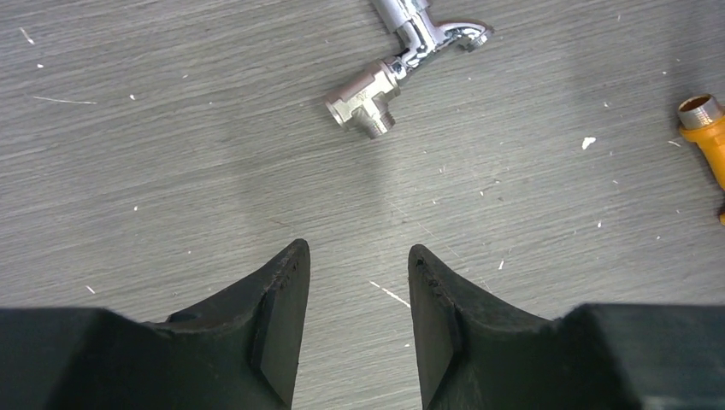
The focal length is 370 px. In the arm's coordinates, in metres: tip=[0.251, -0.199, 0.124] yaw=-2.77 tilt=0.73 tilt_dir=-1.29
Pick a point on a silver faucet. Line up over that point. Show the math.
Silver faucet: pixel (356, 102)
Where the gripper would land: (344, 209)
Offset right in the picture: about 0.005 m
Offset up in the picture: about 0.069 m
Picture right, in the arm's axes = (cos(yaw), sin(yaw)) = (cos(-2.77), sin(-2.77)) = (-0.932, -0.363)
Picture up, in the arm's axes = (-sin(yaw), cos(yaw)) = (0.363, -0.932)
Move = offset right * picture right + offset up * picture up = 0.005 * (-0.932, -0.363) + 0.069 * (0.363, -0.932) = (0.020, -0.066) m
New position = tip + move = (0.251, -0.199) + (0.020, -0.066) = (0.271, -0.265) m
Distance to move = sqrt(0.020^2 + (-0.066)^2) = 0.069 m
Lined up before the move (within 0.02 m)? 0.069 >= 0.02, so no
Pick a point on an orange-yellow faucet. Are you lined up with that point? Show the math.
Orange-yellow faucet: pixel (701, 113)
Where the gripper would land: (344, 209)
Offset right in the picture: about 0.231 m
Offset up in the picture: about 0.066 m
Picture right, in the arm's axes = (cos(yaw), sin(yaw)) = (cos(-2.77), sin(-2.77)) = (-0.932, -0.363)
Picture up, in the arm's axes = (-sin(yaw), cos(yaw)) = (0.363, -0.932)
Move = offset right * picture right + offset up * picture up = 0.231 * (-0.932, -0.363) + 0.066 * (0.363, -0.932) = (-0.191, -0.145) m
New position = tip + move = (0.251, -0.199) + (-0.191, -0.145) = (0.060, -0.344) m
Distance to move = sqrt((-0.191)^2 + (-0.145)^2) = 0.240 m
Lined up (within 0.02 m)? 0.240 >= 0.02, so no
